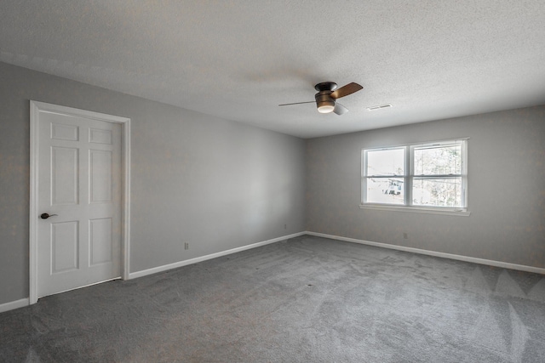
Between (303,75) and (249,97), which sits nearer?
(303,75)

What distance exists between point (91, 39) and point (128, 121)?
1.47 meters

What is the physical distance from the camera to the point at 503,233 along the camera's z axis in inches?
167

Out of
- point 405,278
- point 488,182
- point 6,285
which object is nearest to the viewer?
point 6,285

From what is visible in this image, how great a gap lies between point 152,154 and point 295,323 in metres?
3.05

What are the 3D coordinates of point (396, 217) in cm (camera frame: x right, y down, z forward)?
(263, 76, 540)

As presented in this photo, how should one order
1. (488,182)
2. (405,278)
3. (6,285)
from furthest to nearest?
(488,182), (405,278), (6,285)

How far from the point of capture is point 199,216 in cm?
446

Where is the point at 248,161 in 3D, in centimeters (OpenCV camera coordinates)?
(-51, -43, 536)

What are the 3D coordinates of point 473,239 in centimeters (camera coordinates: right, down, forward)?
(356, 102, 450)

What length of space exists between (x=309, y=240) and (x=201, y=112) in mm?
3786

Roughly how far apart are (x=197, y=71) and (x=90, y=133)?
1.71 m

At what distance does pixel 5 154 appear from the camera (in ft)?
8.82

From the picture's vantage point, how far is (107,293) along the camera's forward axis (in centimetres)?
311

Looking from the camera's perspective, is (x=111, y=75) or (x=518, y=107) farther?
(x=518, y=107)

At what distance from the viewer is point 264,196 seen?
5.76 metres

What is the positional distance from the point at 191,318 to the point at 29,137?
2.67 m

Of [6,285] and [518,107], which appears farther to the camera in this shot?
[518,107]

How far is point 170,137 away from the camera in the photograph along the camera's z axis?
4.08 metres

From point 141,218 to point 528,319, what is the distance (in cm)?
475

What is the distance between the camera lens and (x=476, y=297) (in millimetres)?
3062

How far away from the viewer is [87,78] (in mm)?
3094

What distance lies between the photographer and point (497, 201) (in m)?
4.32
